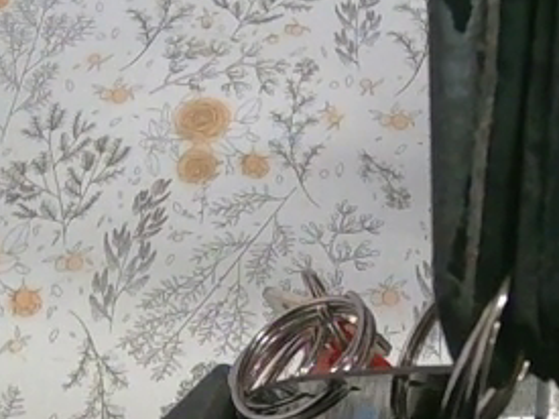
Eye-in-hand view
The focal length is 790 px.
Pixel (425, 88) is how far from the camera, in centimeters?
Depth: 57.9 centimeters.
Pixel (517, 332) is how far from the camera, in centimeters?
Depth: 6.1 centimeters.
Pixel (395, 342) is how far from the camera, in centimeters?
Depth: 46.8 centimeters.
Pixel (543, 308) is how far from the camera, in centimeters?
Depth: 5.9 centimeters.
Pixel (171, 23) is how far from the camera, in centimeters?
Depth: 62.8 centimeters.
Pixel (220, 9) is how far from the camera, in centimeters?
Depth: 63.4 centimeters.
